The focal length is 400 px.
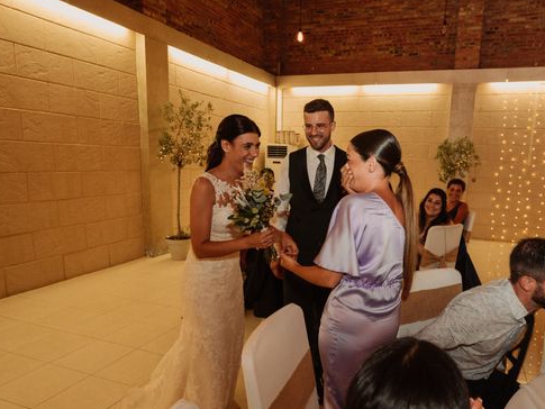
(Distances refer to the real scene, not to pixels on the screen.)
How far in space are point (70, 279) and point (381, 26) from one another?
24.6 feet

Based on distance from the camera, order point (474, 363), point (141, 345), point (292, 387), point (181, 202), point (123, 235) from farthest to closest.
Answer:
point (181, 202) → point (123, 235) → point (141, 345) → point (474, 363) → point (292, 387)

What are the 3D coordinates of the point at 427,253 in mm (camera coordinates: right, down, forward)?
(1450, 458, 3645)

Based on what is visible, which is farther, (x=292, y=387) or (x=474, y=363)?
(x=474, y=363)

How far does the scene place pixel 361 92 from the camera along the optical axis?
8749mm

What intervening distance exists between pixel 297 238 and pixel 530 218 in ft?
23.4

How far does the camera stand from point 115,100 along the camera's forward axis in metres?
5.50

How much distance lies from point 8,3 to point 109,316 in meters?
3.27

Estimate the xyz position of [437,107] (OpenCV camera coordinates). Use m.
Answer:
(3.40, -1.99, 8.18)

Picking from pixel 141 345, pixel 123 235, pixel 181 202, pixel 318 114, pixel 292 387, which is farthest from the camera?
pixel 181 202

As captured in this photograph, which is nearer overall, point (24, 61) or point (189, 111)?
point (24, 61)

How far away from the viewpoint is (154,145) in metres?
5.99

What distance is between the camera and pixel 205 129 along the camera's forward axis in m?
6.99

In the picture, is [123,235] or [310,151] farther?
[123,235]

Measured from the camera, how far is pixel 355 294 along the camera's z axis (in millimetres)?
1625

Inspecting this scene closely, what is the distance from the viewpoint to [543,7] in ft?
24.1

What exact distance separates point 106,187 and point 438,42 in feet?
22.5

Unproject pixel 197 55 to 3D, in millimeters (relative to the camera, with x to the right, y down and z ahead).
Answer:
(-1213, -2412, 6734)

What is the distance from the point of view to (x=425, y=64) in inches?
324

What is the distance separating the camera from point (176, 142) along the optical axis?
5.92m

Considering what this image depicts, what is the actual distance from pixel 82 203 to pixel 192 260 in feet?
11.8

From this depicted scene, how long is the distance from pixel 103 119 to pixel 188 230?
2.15 m

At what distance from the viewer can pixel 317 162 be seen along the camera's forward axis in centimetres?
272
